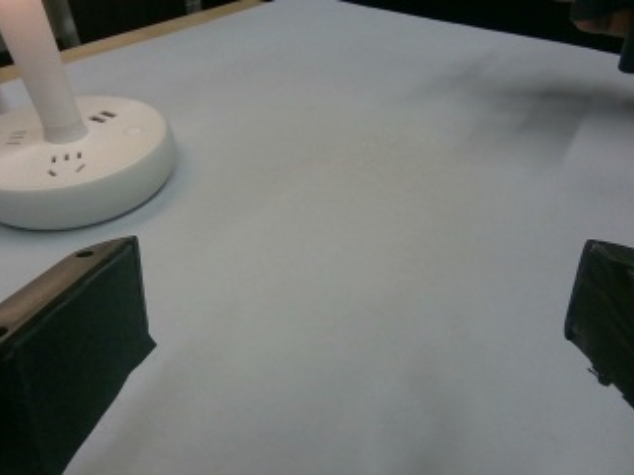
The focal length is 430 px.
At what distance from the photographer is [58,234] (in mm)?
231

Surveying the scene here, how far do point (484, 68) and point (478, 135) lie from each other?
15.3cm

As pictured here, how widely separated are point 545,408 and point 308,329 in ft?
0.326

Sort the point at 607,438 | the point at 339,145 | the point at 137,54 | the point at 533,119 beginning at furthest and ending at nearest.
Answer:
1. the point at 137,54
2. the point at 533,119
3. the point at 339,145
4. the point at 607,438

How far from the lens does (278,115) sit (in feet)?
1.137

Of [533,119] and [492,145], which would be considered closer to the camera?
[492,145]

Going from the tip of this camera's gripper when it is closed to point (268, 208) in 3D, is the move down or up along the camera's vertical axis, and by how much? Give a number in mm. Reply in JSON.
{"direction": "up", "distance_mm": 24}

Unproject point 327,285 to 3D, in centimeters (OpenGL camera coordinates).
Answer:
(0.5, -2.4, -21.1)

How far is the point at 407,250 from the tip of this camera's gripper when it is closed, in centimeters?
12.4

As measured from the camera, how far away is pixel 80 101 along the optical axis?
285 mm

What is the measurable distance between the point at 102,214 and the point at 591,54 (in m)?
0.537

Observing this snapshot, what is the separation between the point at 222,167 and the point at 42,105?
0.105 metres

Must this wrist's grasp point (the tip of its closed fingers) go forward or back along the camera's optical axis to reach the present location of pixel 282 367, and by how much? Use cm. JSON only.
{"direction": "forward", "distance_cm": 6.3}

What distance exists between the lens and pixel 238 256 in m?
0.223

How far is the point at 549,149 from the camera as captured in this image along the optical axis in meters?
0.319

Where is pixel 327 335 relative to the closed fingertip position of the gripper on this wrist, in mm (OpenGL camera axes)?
(-4, -35, -75)

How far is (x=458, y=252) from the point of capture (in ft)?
0.760

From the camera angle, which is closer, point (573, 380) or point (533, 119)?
point (573, 380)

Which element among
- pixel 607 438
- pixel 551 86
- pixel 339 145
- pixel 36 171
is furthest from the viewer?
pixel 551 86

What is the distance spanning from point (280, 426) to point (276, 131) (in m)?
0.226

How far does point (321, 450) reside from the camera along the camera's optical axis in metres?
0.152

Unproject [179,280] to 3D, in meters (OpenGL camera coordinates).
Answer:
(-0.067, -0.021, -0.210)

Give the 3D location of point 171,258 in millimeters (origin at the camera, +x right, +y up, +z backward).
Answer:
(-75, -11, -220)

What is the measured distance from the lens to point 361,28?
1.744 ft

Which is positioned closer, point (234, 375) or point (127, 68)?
point (234, 375)

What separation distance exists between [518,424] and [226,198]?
0.188 meters

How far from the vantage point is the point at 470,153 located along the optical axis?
31.2cm
